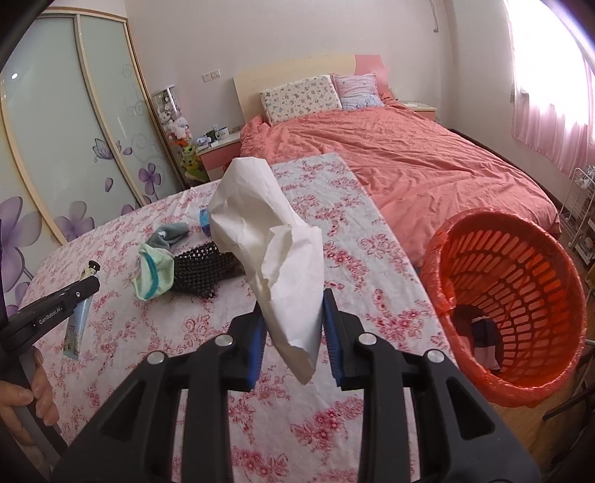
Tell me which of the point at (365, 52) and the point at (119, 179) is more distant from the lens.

the point at (365, 52)

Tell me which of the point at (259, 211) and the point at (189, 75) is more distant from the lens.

the point at (189, 75)

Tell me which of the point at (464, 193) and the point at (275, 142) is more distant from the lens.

the point at (275, 142)

